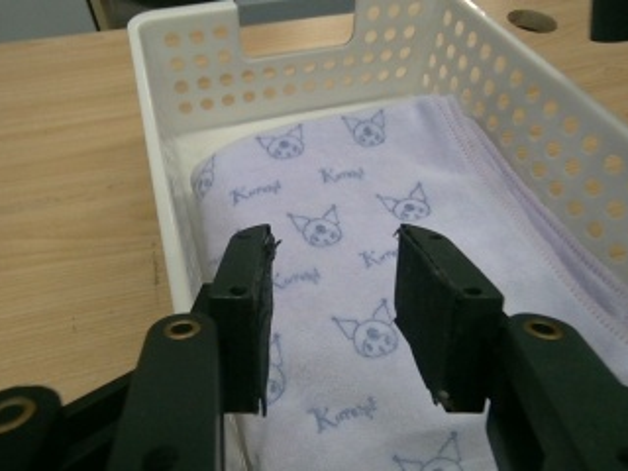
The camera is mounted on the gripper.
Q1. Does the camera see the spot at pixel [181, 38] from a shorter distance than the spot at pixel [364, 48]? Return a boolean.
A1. True

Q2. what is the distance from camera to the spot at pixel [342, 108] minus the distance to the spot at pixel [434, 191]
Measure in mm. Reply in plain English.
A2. The depth of the spot at pixel [342, 108] minus the depth of the spot at pixel [434, 191] comes out to 83 mm.

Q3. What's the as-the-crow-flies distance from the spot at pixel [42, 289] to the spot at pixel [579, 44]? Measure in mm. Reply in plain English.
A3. The actual distance between the spot at pixel [42, 289] and the spot at pixel [579, 44] is close to 494 mm.

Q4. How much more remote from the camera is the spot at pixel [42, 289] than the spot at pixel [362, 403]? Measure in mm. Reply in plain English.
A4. Depth-wise, the spot at pixel [42, 289] exceeds the spot at pixel [362, 403] by 47 mm.

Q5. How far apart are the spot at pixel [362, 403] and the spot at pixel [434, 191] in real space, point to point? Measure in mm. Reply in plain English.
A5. The spot at pixel [434, 191] lies at a distance from the spot at pixel [362, 403] of about 127 mm.

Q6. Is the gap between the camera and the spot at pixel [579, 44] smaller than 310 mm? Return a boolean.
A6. False

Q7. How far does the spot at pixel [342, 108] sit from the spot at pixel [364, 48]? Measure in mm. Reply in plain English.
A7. From the spot at pixel [364, 48] to the spot at pixel [342, 108] it is 46 mm.

